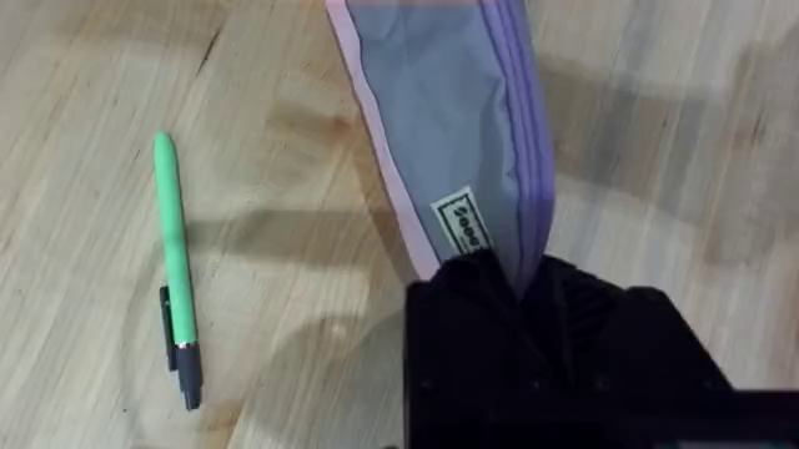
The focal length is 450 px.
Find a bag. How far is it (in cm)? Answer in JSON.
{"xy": [437, 56], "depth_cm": 18.5}
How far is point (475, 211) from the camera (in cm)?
18.9
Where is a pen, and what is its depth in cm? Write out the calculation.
Location: (172, 293)
Endpoints: (157, 134), (189, 409)
Span in pixels = √((189 − 157)² + (409 − 134)²) = 277 px
Physical span ≈ 14.5 cm
Depth = focal length × physical span ÷ span in pixels = 450 × 14.5 ÷ 277 = 23.6 cm
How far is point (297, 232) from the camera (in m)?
0.25
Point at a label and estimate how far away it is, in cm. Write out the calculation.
Location: (456, 211)
Endpoints: (446, 233), (480, 216)
Span in pixels = √((480 − 446)² + (233 − 216)²) = 38 px
Physical span ≈ 1.6 cm
Depth = focal length × physical span ÷ span in pixels = 450 × 1.6 ÷ 38 = 18.9 cm
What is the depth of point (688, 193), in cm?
28.6
